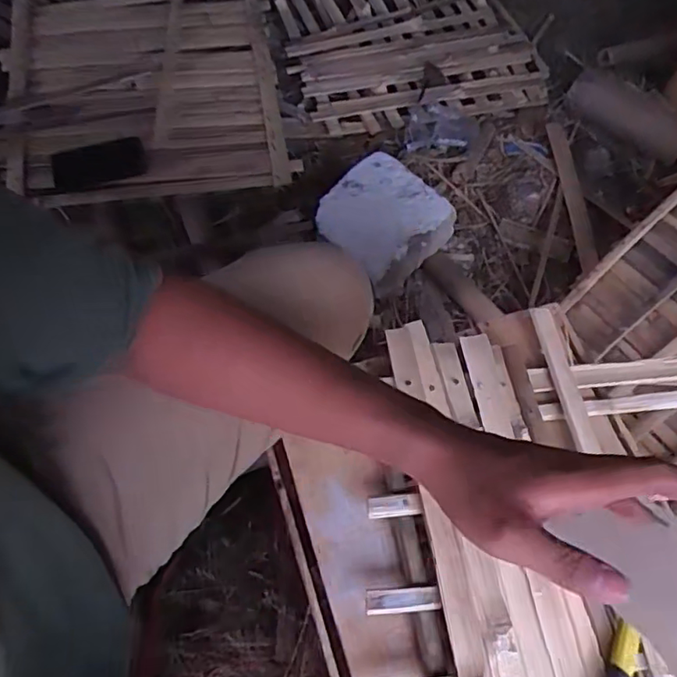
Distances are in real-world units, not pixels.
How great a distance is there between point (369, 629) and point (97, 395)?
316mm

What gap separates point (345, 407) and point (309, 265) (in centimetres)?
16.5

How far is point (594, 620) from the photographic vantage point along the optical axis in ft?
1.595

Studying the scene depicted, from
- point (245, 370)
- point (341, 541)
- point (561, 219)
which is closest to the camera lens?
point (245, 370)

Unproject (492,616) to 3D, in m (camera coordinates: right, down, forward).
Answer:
(0.132, 0.237, 0.489)

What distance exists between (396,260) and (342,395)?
579mm

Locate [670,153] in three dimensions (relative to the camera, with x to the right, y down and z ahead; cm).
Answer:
(63.9, -35.7, 110.3)

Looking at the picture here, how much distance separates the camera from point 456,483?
0.322 m

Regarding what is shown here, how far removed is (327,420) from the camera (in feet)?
1.204

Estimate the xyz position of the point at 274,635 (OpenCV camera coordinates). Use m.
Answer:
(-0.088, 0.412, 0.795)

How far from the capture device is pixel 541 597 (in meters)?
0.502

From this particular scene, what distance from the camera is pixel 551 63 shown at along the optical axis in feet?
3.866

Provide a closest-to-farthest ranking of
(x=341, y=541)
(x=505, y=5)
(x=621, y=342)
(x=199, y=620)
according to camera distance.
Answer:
1. (x=341, y=541)
2. (x=199, y=620)
3. (x=621, y=342)
4. (x=505, y=5)

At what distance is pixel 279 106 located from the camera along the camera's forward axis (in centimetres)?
107.0

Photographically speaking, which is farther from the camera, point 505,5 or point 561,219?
point 505,5

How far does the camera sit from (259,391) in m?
0.381

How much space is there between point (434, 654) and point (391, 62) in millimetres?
1044

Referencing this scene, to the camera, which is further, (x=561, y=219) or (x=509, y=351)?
(x=561, y=219)

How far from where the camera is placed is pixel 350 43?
1.143 metres

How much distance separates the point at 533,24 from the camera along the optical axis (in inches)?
49.43

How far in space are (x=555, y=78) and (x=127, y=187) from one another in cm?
87.0

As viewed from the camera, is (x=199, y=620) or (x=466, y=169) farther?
(x=466, y=169)

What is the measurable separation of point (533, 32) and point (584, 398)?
100.8 centimetres
